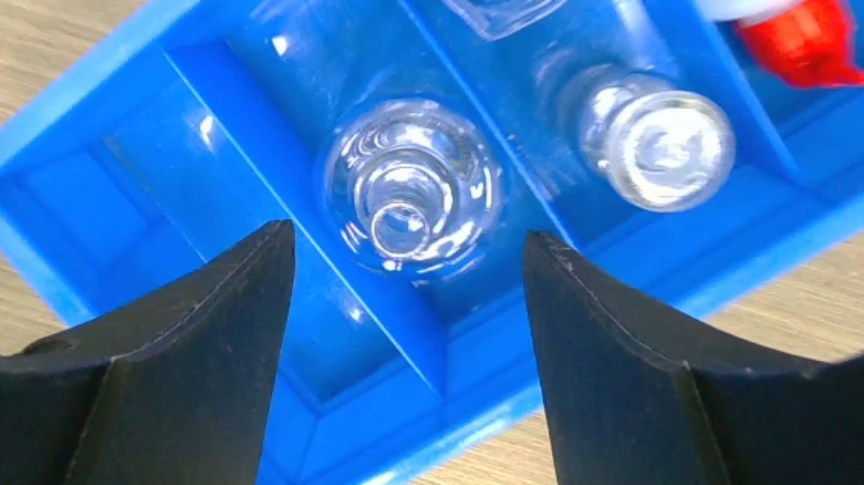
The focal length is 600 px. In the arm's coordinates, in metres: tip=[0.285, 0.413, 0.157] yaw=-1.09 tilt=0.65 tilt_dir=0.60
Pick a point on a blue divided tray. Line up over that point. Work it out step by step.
Blue divided tray: pixel (178, 139)
Where the gripper would land: (425, 181)
Offset right in the image: about -0.125 m
Offset up in the image: about 0.000 m
Image right, in the arm's axes = (cos(yaw), sin(yaw)) = (cos(-1.09), sin(-1.09)) = (0.462, -0.887)
Image up, in the arm's axes = (-sin(yaw), cos(yaw)) = (0.887, 0.462)
Move = offset right * image right + offset up * image up = -0.125 * (0.462, -0.887) + 0.000 * (0.887, 0.462) = (-0.058, 0.111) m
Target = tip + move = (0.285, 0.413) + (-0.058, 0.111) = (0.227, 0.524) m
Length of the move = sqrt((-0.058)^2 + 0.111^2) = 0.125 m
Lined up already (within 0.02 m)? 0.125 >= 0.02, so no
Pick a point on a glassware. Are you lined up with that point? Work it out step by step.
Glassware: pixel (412, 175)
Where the gripper would land: (425, 181)
Offset right in the image: about -0.005 m
Offset up in the image: about 0.001 m
Image right, in the arm's axes = (cos(yaw), sin(yaw)) = (cos(-1.09), sin(-1.09)) = (0.462, -0.887)
Image up, in the arm's axes = (-sin(yaw), cos(yaw)) = (0.887, 0.462)
Move = offset right * image right + offset up * image up = -0.005 * (0.462, -0.887) + 0.001 * (0.887, 0.462) = (-0.001, 0.005) m
Target = tip + move = (0.285, 0.413) + (-0.001, 0.005) = (0.284, 0.418) m
Length of the move = sqrt((-0.001)^2 + 0.005^2) = 0.005 m
Lined up (within 0.02 m)? 0.005 < 0.02, so yes
